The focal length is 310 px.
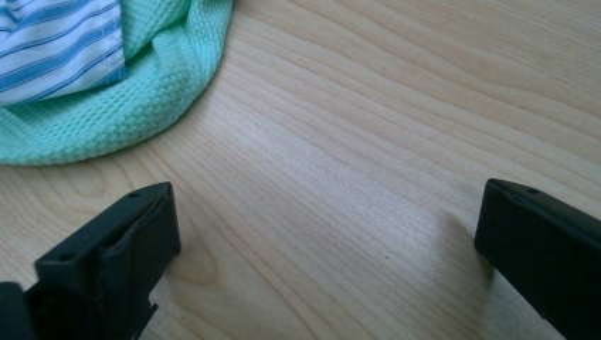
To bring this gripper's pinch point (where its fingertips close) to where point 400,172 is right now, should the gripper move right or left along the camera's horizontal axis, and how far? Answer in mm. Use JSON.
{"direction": "right", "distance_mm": 27}

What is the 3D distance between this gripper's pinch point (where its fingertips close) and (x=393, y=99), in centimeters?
4.7

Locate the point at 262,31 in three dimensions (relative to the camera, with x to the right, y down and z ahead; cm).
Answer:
(-1.7, -6.3, 14.1)

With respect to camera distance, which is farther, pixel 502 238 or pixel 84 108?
pixel 84 108

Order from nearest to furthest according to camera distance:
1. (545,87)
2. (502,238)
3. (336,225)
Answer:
(502,238)
(336,225)
(545,87)

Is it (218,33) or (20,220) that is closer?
(20,220)

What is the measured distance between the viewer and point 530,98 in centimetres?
12.5

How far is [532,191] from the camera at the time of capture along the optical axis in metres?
0.074

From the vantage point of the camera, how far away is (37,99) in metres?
0.108

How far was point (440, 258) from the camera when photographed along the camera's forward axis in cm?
9.7

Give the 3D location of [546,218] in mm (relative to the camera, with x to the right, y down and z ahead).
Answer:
(52, 10, 64)

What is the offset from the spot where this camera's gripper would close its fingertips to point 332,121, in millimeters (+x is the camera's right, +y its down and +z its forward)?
(4, -25, 7)

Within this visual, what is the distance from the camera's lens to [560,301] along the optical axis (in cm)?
6.2

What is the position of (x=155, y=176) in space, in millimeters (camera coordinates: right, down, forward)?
(-51, 2, 109)

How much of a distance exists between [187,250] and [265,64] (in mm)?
82

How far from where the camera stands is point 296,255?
0.319 feet

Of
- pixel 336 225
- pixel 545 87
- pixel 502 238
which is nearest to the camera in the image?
pixel 502 238

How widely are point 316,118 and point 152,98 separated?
6.1 centimetres

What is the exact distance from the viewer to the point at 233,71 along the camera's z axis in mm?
131

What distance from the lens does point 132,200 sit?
72mm

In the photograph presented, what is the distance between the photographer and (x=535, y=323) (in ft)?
0.290

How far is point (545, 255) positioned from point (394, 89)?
3.20 inches

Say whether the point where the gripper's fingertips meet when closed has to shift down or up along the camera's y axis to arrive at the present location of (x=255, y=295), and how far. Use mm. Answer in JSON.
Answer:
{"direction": "down", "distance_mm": 31}

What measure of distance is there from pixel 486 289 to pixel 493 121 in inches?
2.55

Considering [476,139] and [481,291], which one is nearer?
[481,291]

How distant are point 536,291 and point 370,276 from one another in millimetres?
41

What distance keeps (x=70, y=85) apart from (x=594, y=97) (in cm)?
20.4
